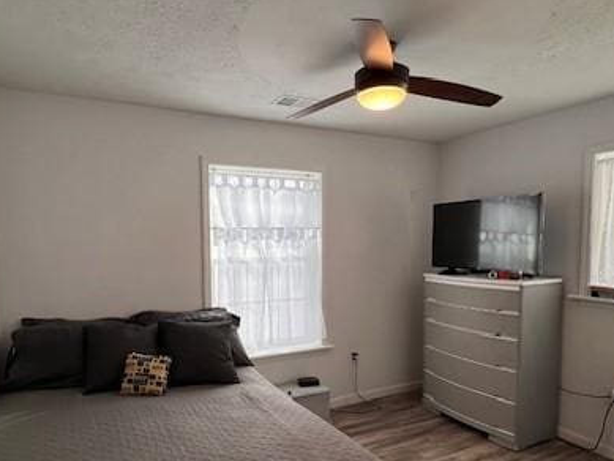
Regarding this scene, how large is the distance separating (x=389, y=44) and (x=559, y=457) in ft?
9.48

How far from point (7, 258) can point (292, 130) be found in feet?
7.39

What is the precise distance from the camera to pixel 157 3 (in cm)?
176

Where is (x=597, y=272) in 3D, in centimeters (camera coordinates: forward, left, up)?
(312, -204, -32)

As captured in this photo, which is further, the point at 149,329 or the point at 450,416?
the point at 450,416

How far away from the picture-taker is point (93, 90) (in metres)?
2.70

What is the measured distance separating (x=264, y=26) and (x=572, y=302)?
2.83 meters

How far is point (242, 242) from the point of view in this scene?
3355 millimetres

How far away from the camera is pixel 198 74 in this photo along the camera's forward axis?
248 cm

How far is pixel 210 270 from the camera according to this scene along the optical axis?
318cm

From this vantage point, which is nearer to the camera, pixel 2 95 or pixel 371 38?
pixel 371 38

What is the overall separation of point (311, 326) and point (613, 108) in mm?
2636

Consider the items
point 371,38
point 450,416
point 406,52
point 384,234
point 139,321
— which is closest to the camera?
point 371,38

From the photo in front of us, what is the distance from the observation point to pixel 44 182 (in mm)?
2690

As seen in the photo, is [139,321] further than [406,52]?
Yes

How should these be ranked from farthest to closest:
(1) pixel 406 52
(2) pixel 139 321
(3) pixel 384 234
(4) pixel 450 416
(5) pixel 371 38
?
(3) pixel 384 234, (4) pixel 450 416, (2) pixel 139 321, (1) pixel 406 52, (5) pixel 371 38

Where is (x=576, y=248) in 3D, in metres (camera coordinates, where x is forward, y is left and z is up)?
(3.20, -1.93, -0.15)

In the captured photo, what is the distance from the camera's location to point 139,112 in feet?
9.86

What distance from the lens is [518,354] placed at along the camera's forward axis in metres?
2.97

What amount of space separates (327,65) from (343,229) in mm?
1704

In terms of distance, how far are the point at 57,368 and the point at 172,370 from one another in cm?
64

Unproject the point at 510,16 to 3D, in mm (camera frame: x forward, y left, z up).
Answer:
(1955, -850, 887)

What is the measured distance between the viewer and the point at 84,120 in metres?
2.82
